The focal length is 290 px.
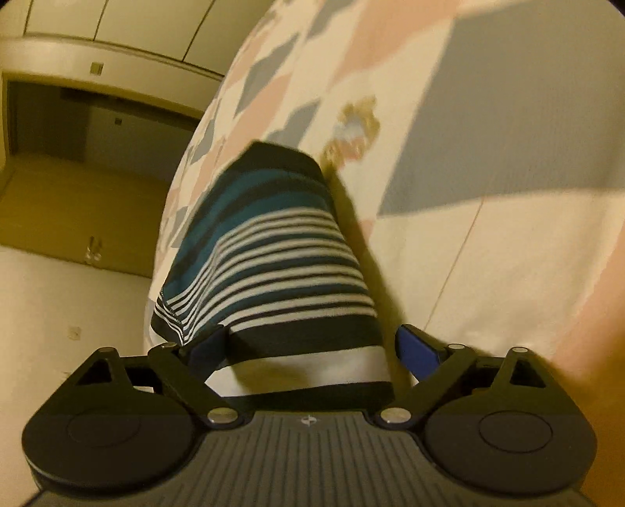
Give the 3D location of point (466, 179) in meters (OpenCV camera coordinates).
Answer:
(0.059, -0.032, 0.096)

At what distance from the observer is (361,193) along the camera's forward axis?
0.147m

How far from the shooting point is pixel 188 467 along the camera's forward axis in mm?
40

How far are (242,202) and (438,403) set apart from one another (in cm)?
13.1

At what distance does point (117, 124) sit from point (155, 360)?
355.8 centimetres

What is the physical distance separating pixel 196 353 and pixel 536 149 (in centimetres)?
13.9

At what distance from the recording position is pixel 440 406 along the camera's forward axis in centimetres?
6.1

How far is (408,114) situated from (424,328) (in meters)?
0.103

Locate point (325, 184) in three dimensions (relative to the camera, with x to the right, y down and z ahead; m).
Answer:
(0.008, -0.045, 0.161)

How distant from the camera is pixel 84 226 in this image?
1559mm

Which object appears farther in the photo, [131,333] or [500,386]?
[131,333]

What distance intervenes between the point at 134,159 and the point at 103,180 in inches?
52.09

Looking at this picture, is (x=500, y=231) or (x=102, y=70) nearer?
(x=500, y=231)

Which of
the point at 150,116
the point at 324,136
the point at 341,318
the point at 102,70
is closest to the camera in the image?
the point at 341,318

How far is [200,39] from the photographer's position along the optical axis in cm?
118.9

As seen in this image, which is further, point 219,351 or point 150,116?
point 150,116

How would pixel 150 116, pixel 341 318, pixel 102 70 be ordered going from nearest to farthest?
pixel 341 318, pixel 102 70, pixel 150 116

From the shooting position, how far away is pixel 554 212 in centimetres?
6.7

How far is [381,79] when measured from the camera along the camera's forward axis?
148 mm

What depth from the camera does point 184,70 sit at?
4.366 ft

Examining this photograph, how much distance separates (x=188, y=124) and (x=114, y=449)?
3.460 metres

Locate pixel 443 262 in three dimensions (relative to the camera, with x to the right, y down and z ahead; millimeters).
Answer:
(50, -1, 102)

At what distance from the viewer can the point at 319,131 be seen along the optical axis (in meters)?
0.198
